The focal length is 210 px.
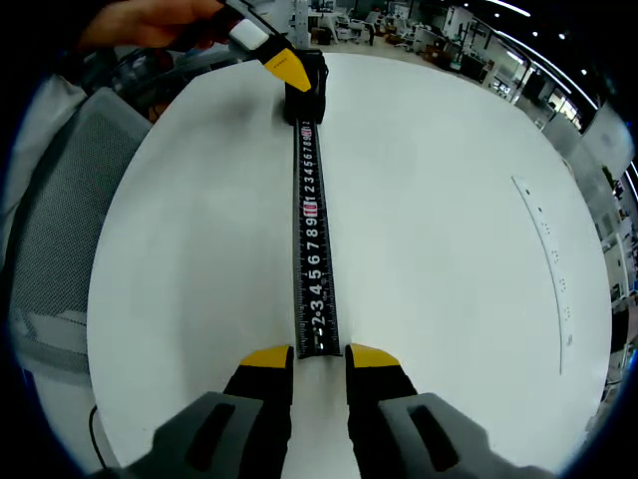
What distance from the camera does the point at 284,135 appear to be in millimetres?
206

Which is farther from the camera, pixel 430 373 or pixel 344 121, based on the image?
pixel 344 121

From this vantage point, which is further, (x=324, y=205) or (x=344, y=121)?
(x=344, y=121)

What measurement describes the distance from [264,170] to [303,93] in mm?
94

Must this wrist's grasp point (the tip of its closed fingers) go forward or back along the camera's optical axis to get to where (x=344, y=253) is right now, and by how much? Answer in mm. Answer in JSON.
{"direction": "forward", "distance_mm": 28}

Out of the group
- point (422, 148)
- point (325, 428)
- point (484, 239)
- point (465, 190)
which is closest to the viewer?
point (325, 428)

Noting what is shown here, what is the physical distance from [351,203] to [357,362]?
0.405 feet

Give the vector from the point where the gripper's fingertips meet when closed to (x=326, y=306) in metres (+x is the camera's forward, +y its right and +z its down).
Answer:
(-0.002, -0.002, -0.026)

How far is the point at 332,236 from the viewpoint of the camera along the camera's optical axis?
159mm

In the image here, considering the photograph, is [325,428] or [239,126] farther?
[239,126]

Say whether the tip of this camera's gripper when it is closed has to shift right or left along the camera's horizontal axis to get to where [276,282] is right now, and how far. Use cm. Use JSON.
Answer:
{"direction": "left", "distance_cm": 3.6}

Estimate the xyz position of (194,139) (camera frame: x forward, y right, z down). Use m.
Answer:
(0.210, -0.164, -0.139)

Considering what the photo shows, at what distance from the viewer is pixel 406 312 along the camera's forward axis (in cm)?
13.7

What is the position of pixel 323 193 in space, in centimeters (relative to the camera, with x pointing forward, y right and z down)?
(16.1, 0.1, -4.2)

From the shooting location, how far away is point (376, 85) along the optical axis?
27.4 centimetres

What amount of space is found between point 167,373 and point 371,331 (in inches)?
6.35

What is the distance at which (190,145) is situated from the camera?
0.205 metres

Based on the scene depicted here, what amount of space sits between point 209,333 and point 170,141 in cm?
26.4

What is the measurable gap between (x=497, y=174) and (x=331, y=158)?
0.772 ft

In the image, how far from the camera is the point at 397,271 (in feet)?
0.488

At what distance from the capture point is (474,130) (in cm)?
24.5

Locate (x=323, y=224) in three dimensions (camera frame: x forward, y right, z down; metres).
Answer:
(0.148, 0.001, -0.016)

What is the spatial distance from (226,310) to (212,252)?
48 mm

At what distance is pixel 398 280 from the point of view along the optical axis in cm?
14.6

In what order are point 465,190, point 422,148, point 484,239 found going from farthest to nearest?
1. point 422,148
2. point 465,190
3. point 484,239

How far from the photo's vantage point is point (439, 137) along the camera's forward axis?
221 mm

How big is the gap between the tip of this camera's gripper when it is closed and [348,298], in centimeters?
3.3
